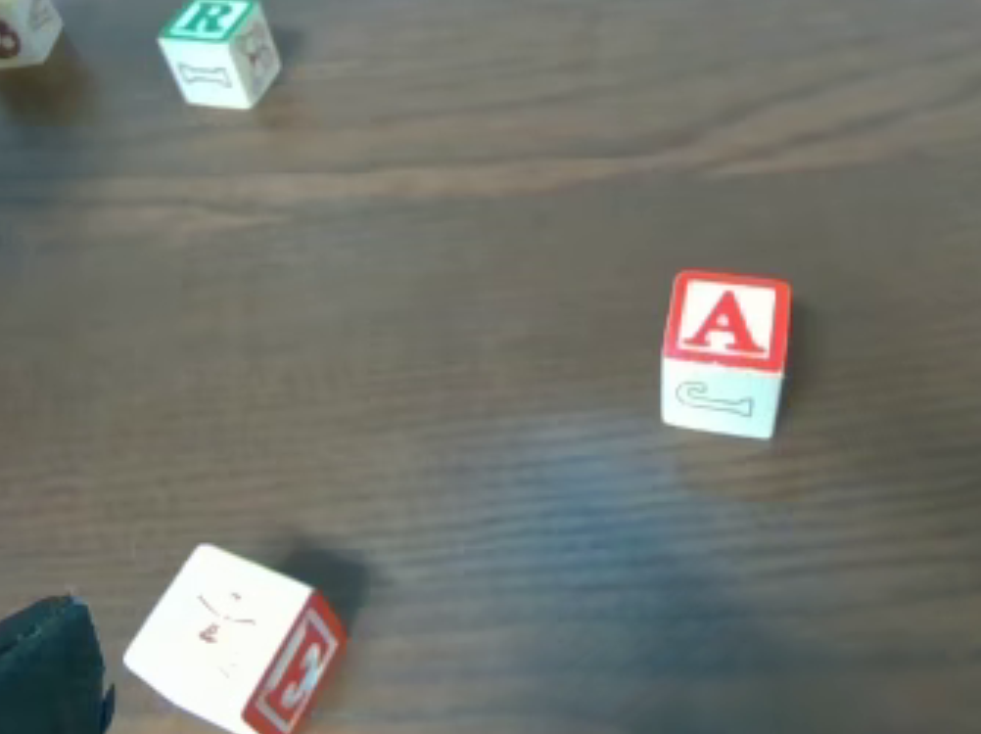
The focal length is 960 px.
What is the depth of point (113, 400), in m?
0.279
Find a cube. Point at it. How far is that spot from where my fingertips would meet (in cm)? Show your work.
Where the fingertips would meet: at (547, 670), depth ~ 9.5 cm
Cube: at (236, 650), depth ~ 19.7 cm
Ahead = object depth - fingertip depth = 19.7 - 9.5 = 10.2 cm
Right of the fingertips ~ -6.5 cm
Down from the fingertips ~ 3.4 cm
Distance = sqrt(ahead**2 + right**2 + down**2) = sqrt(10.2**2 + (-6.5)**2 + 3.4**2) = 12.6 cm
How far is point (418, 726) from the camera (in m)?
0.213
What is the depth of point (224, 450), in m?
0.264
